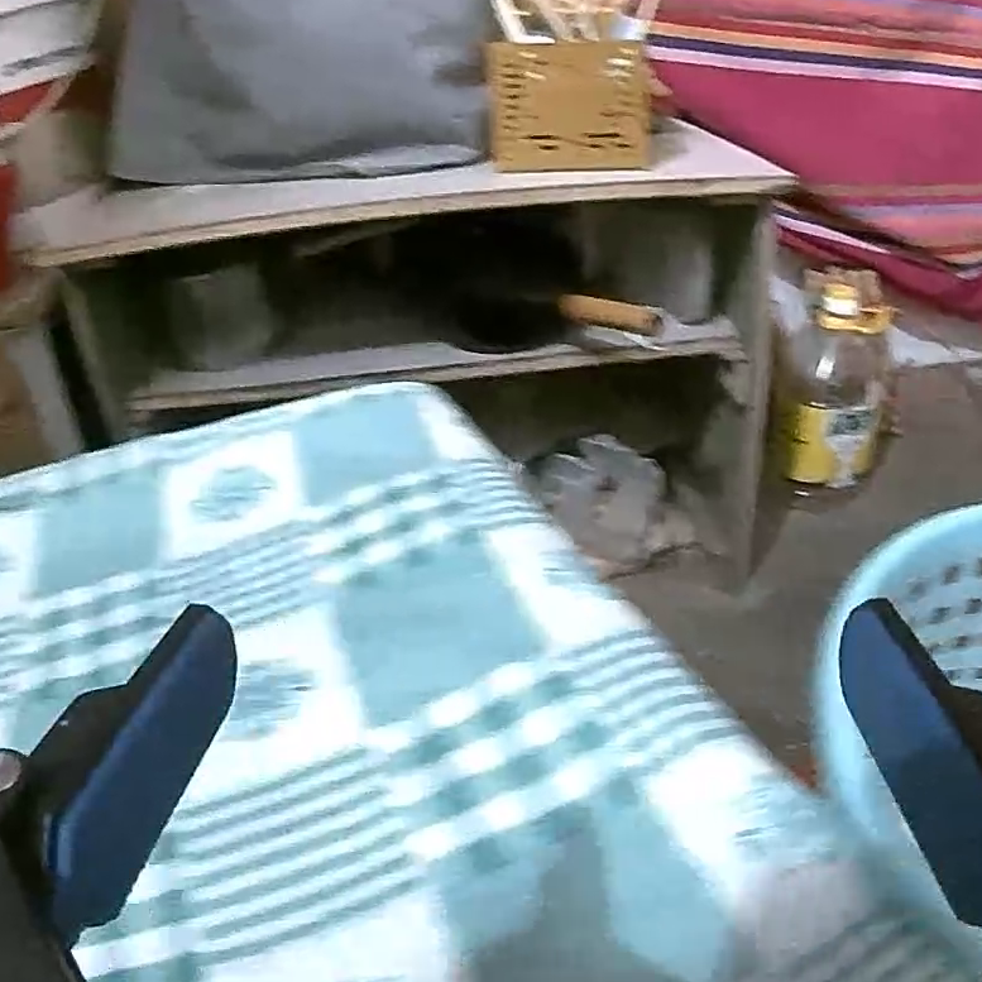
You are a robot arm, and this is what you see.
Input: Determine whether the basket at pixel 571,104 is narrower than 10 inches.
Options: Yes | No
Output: Yes
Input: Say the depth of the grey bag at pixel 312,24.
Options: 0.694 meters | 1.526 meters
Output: 0.694 meters
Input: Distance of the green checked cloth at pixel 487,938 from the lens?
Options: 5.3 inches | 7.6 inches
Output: 7.6 inches
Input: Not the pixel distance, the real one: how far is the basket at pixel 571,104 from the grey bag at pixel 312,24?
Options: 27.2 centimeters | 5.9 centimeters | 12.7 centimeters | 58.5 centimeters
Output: 27.2 centimeters
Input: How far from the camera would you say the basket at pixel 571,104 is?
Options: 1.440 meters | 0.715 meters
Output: 0.715 meters
